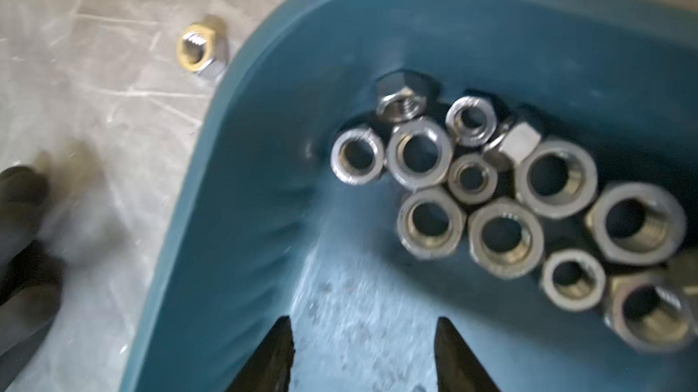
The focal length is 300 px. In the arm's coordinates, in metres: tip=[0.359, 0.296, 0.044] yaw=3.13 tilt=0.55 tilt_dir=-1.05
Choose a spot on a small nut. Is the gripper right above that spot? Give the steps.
Small nut: at (646, 309)
Going straight down, the gripper lands at: (382, 284)
Gap right in the picture ≈ 0.093 m
Gap up in the picture ≈ 0.004 m
Picture right, in the arm's axes = (cos(yaw), sin(yaw)) = (cos(3.13), sin(3.13)) = (-1.000, 0.012)
Picture up, in the arm's axes = (-sin(yaw), cos(yaw)) = (-0.012, -1.000)
Move = gap right × picture right + gap up × picture up = 0.093 × (-1.000, 0.012) + 0.004 × (-0.012, -1.000) = (-0.093, -0.003) m
New position = tip + move = (0.359, 0.296) + (-0.093, -0.003) = (0.266, 0.293) m
Distance to move = √((-0.093)² + (-0.003)²) = 0.093 m
Lined up (within 0.02 m)? 0.093 ≥ 0.02, so no
